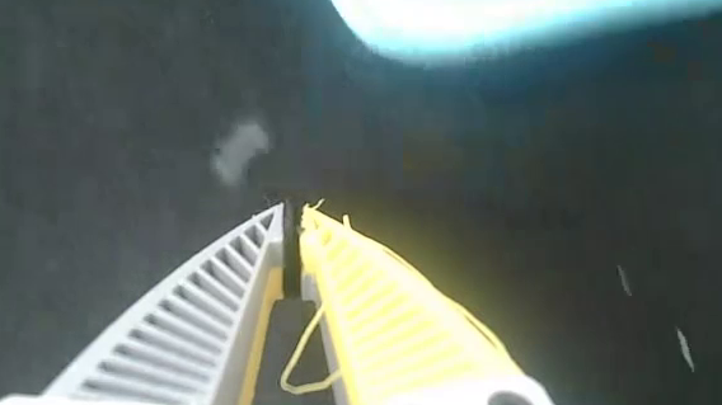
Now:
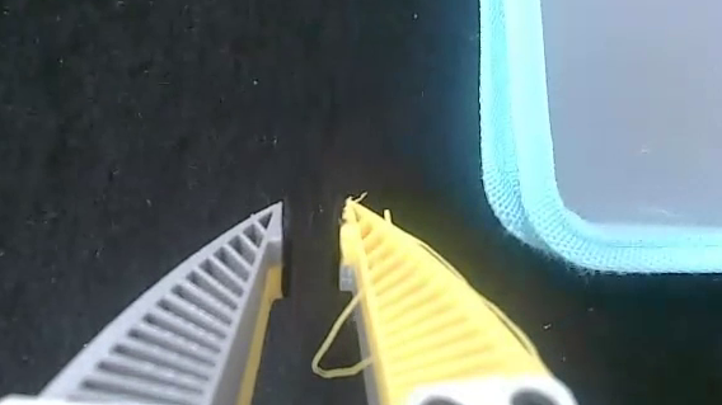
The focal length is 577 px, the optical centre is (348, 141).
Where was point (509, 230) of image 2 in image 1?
[365, 43]
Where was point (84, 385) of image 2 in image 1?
on the gripper
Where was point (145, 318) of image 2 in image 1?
on the gripper
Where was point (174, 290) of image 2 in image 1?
on the gripper
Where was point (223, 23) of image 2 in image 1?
out of view
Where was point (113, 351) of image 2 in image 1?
on the gripper
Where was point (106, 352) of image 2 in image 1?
on the gripper
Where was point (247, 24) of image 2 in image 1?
out of view
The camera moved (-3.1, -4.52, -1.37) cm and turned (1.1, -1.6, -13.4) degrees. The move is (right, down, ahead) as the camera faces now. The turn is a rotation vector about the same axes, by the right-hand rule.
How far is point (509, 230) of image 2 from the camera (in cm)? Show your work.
Same point in image 1: (365, 43)
Lens distortion: small
With the camera's turn undone = (365, 43) rotated by (-1.1, 1.6, 13.4) degrees = (402, 63)
Shift in y = 63 − 230 = -167 px
Pixels from centre = 63 − 141 = -78 px
Depth = (focal length × move down − pixels from centre × move ahead) / shift = (577 × (-4.52) − (-78) × (-1.37)) / (-167) = (-2608.04 − 106.86) / (-167) = -2714.9 / (-167) = 16.3 cm
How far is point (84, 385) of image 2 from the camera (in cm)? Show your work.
Same point in image 1: it moves with the camera, so can't triangulate
Depth ≈ 8.0 cm
